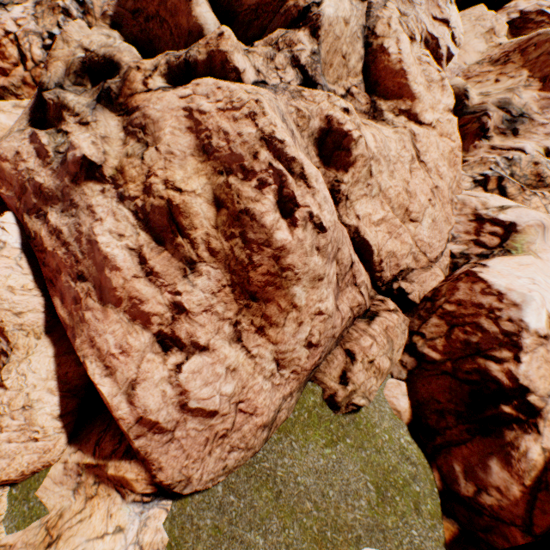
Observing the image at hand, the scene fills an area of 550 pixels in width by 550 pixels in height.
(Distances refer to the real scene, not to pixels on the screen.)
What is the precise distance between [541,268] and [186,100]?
30.8 feet

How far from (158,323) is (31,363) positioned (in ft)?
10.1

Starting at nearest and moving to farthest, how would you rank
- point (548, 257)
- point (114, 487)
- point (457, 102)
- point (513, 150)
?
1. point (114, 487)
2. point (548, 257)
3. point (513, 150)
4. point (457, 102)

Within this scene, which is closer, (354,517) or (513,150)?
(354,517)

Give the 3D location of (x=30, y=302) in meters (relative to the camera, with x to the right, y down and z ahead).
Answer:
(-5.19, 0.57, 5.84)

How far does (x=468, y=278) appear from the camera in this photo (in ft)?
22.3

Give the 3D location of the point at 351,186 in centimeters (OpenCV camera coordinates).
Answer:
(181, -210, 655)

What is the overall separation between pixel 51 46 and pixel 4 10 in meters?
8.34

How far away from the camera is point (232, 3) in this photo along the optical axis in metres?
7.63

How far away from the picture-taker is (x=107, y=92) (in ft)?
20.1

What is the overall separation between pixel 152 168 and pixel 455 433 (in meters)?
7.97

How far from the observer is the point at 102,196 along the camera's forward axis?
5375 millimetres

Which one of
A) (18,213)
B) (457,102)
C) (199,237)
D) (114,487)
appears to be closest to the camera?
(199,237)

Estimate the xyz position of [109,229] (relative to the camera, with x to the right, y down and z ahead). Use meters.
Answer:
(-3.05, -0.85, 5.06)

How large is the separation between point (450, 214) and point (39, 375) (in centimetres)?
1157

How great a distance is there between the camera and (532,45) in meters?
12.7

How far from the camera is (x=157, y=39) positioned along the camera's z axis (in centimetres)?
712

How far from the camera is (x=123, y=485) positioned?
5258 mm

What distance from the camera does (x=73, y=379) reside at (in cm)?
573

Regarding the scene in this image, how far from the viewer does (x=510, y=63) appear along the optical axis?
515 inches

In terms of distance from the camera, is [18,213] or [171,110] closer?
[171,110]

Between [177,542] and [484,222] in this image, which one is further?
[484,222]

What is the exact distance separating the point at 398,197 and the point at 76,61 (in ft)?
27.4
